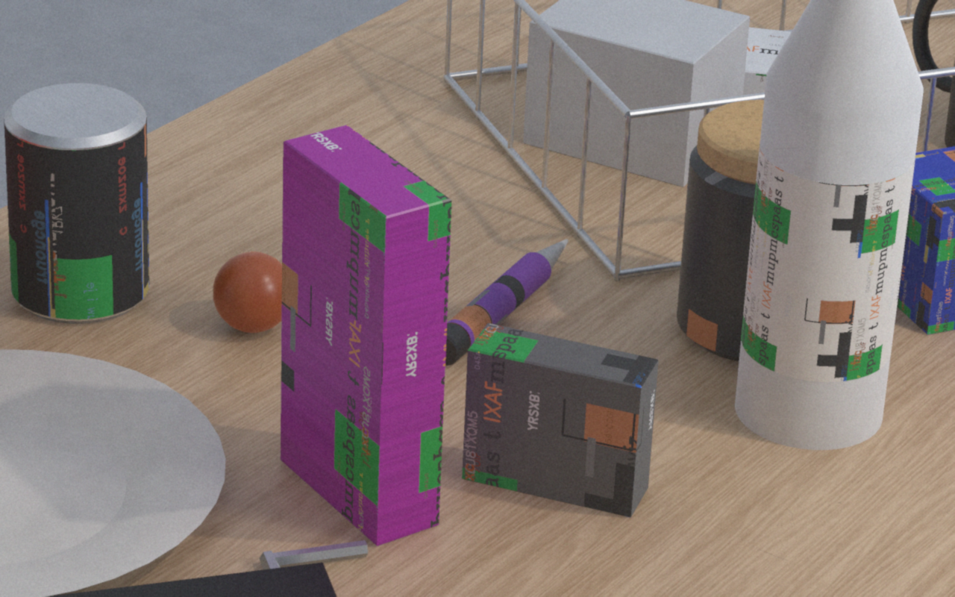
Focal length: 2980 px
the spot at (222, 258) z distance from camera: 1.65 metres
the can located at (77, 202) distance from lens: 1.54 metres
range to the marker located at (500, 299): 1.59 metres
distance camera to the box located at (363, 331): 1.37 metres
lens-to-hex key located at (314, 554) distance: 1.39 metres
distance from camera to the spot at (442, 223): 1.35 metres
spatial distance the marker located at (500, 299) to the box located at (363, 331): 0.23 metres
